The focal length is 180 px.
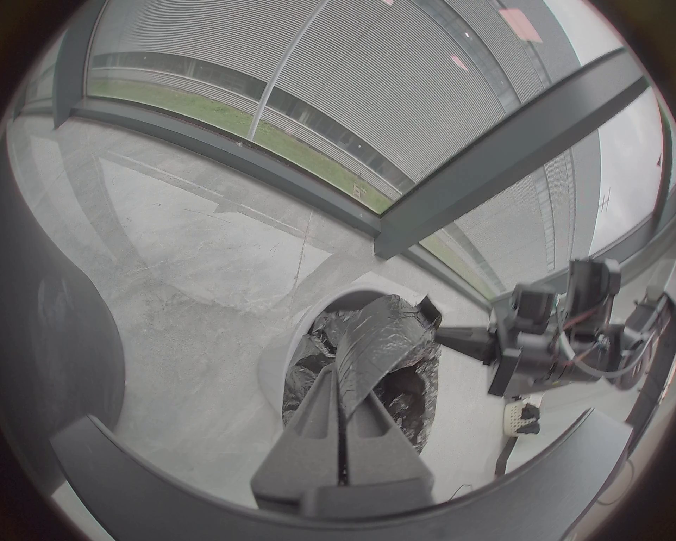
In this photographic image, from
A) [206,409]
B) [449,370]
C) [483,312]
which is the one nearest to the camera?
[206,409]

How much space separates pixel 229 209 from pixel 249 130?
264 mm

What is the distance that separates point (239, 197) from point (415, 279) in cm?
72.9

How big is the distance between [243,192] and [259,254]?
0.197m

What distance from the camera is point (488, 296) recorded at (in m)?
1.253

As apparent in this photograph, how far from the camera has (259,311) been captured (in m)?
0.360

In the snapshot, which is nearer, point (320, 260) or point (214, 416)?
point (214, 416)

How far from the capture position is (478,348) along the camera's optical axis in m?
0.148

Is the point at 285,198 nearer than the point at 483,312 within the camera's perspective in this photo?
Yes

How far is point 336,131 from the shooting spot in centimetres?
43.2

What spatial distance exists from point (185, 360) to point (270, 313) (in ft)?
0.626

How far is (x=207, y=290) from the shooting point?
0.312m

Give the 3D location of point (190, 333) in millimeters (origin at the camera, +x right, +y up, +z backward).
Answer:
(-269, -112, -265)

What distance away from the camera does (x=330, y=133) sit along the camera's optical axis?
1.442ft

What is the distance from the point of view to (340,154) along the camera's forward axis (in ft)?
1.630

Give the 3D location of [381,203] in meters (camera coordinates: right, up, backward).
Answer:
(0.160, 0.253, -0.650)

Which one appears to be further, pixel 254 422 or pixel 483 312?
pixel 483 312

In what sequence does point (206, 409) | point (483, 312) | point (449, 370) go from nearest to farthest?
point (206, 409)
point (449, 370)
point (483, 312)

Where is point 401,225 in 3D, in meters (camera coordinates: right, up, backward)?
(0.210, 0.152, -0.579)

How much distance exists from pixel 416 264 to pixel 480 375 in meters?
0.867

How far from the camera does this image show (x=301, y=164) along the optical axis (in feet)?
1.746

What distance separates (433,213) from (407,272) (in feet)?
1.043

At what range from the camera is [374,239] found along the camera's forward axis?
2.269ft
